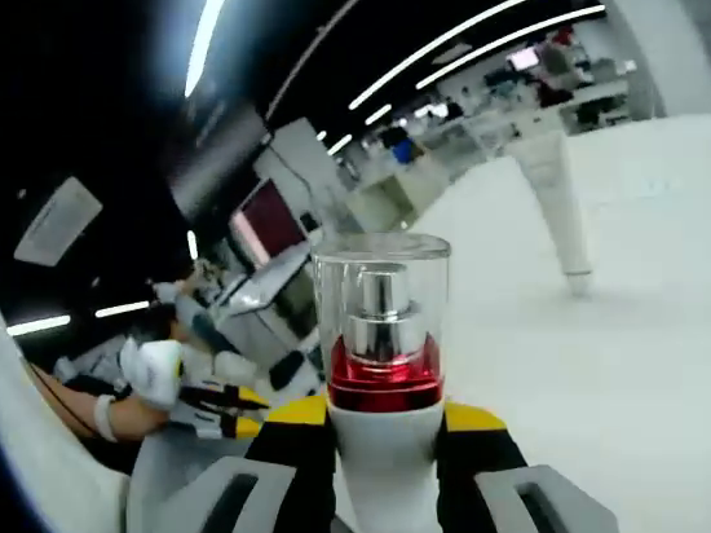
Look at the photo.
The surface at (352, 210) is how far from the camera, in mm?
3994 mm.

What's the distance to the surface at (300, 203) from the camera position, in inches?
183.9 in.

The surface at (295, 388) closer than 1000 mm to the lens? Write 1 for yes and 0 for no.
1

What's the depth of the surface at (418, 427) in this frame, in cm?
7.5 cm.

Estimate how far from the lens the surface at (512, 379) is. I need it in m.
0.223 m.

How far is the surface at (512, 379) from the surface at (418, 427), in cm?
20.9 cm.

